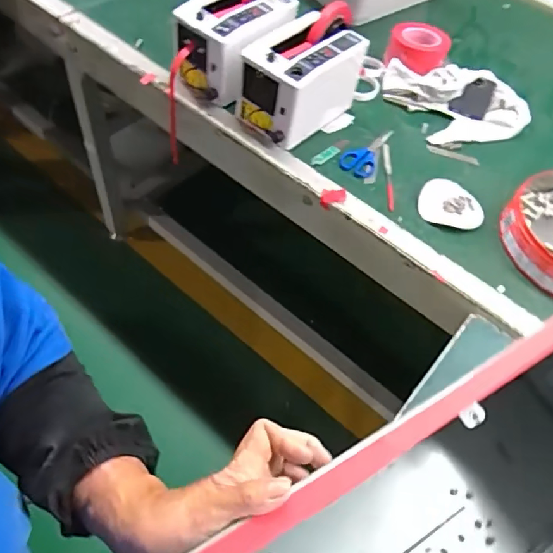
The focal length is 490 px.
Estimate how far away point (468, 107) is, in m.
1.017
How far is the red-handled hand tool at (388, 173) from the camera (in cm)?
91.6
